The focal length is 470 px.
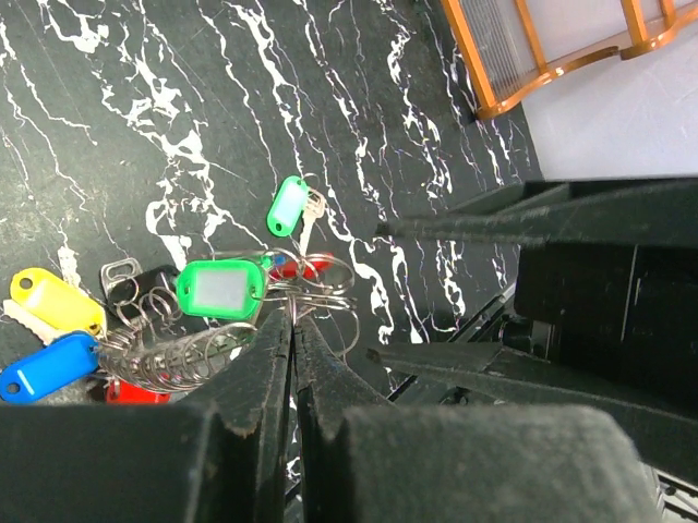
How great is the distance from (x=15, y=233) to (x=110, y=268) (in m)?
0.050

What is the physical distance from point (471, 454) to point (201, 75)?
12.85 inches

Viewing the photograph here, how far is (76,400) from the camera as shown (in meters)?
0.232

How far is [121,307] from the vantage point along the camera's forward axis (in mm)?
249

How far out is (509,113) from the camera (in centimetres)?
61.9

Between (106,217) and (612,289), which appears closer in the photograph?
(612,289)

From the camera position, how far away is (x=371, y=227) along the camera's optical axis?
0.411 m

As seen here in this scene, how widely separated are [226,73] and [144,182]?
0.342 feet

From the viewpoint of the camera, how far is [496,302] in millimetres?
544

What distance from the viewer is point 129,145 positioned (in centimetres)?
26.7

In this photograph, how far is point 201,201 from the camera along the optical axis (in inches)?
11.72

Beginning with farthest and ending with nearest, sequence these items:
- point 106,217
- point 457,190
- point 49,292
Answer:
point 457,190, point 106,217, point 49,292

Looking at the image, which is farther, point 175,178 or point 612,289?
point 175,178

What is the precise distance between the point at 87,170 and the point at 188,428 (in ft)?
0.863

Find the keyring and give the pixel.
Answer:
(325, 286)

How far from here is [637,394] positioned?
16.0 cm

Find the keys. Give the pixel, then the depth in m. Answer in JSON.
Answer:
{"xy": [221, 289], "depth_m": 0.168}

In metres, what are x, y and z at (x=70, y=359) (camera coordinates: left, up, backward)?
(0.139, -0.049, -0.220)

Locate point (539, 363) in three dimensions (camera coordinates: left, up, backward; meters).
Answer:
(-0.070, -0.038, -0.182)
